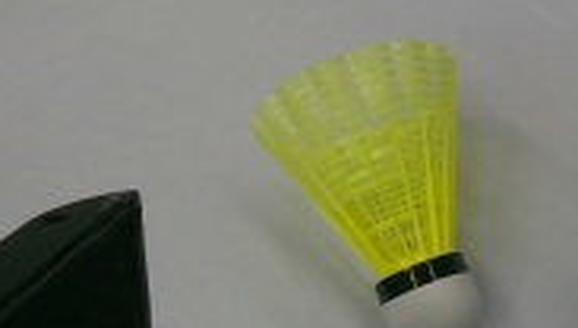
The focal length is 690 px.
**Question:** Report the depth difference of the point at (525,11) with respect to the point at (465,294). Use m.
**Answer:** Around 0.071 m

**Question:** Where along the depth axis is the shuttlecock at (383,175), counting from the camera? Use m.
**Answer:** Around 0.181 m

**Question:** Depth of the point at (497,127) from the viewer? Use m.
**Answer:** Around 0.222 m

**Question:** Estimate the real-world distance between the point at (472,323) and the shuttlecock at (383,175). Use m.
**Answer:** Around 0.046 m

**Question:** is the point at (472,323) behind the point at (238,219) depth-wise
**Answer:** No

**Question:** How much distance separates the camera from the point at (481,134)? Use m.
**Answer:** Around 0.222 m

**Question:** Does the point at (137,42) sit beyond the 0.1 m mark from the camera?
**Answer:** Yes

